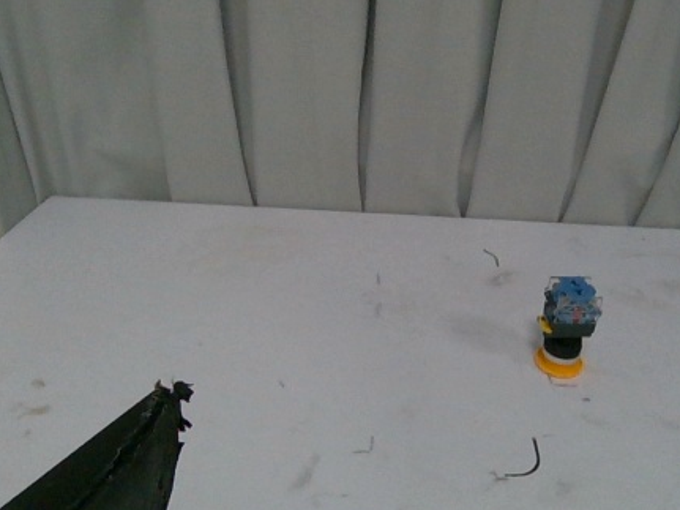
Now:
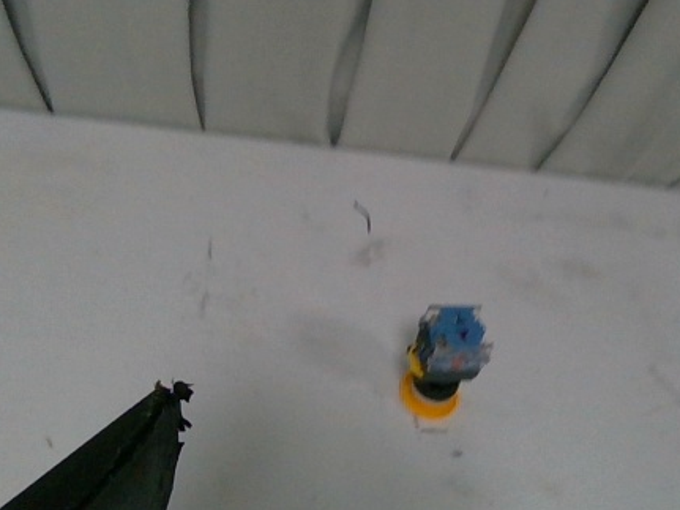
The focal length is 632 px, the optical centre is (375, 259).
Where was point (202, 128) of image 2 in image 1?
[363, 209]
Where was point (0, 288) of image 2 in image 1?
[237, 302]
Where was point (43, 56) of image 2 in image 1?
[257, 161]
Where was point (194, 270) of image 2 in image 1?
[369, 291]
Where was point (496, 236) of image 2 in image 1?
[603, 267]
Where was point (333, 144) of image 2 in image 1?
[463, 214]
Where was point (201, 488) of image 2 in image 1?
[390, 413]
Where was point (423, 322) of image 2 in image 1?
[547, 292]
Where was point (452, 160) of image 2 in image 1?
[559, 221]
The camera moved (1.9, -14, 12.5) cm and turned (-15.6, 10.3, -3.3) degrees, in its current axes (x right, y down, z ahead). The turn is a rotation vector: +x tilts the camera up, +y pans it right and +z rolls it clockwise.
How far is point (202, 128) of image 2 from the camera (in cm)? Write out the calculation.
Match in image 1: (363, 209)
Lens distortion: small
Without the rotation = (363, 209) rotated by (15.6, -10.3, 3.3) degrees = (251, 20)
Parallax in y = 20 - 128 = -108 px
Pixels from centre = 20 - 259 = -239 px
Depth = (focal length * move down - pixels from centre * move ahead) / parallax = (632 * (-14) - (-239) * 12.5) / (-108) = (-8848 - (-2987.5)) / (-108) = -5860.5 / (-108) = 54.3 cm
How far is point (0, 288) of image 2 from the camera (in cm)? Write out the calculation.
Match in image 1: (237, 302)
Lens distortion: small
Without the rotation = (237, 302) rotated by (15.6, -10.3, 3.3) degrees = (109, 113)
Parallax in y = 113 - 288 = -175 px
Pixels from centre = 113 - 259 = -146 px
Depth = (focal length * move down - pixels from centre * move ahead) / parallax = (632 * (-14) - (-146) * 12.5) / (-175) = (-8848 - (-1825)) / (-175) = -7023 / (-175) = 40.1 cm
